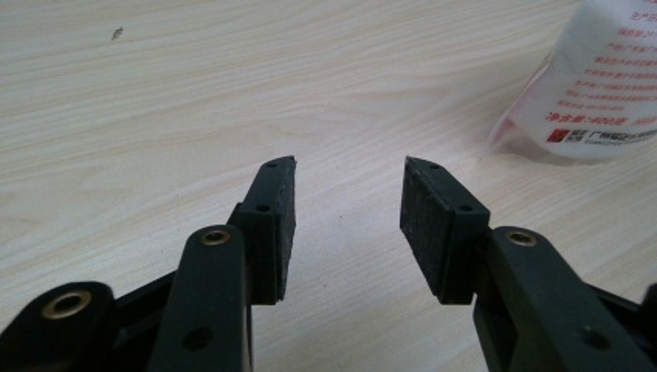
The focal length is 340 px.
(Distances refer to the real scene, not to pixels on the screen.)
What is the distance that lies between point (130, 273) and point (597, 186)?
242 mm

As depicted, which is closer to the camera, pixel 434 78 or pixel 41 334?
pixel 41 334

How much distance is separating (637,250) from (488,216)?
0.147 metres

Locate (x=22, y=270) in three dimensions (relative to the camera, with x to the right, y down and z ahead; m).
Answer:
(-0.131, 0.036, 0.143)

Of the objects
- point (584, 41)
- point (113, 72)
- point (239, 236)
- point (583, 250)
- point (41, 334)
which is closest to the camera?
point (41, 334)

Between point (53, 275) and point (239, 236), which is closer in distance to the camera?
point (239, 236)

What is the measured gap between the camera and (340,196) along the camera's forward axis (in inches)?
6.83

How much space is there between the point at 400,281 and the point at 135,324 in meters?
0.110

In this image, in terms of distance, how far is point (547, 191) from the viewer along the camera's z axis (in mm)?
182

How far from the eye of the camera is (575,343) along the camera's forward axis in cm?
4.8

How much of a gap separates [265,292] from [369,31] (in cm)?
23.1

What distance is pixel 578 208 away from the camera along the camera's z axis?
17.7 centimetres

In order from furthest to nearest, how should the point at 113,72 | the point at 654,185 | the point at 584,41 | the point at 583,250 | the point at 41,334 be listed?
the point at 113,72
the point at 654,185
the point at 583,250
the point at 584,41
the point at 41,334

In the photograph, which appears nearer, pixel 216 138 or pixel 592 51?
pixel 592 51

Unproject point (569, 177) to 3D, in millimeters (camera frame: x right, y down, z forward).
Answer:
(136, -5, 189)

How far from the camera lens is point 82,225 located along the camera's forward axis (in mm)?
156

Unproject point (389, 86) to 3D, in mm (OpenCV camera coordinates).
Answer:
(41, -67, 225)

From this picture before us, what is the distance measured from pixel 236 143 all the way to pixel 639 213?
0.221 m

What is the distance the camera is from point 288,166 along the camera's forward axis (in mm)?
111

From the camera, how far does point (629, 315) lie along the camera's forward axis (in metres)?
0.063

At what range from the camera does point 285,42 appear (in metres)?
0.245

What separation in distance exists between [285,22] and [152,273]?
0.205m

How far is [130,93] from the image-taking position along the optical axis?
0.676 ft
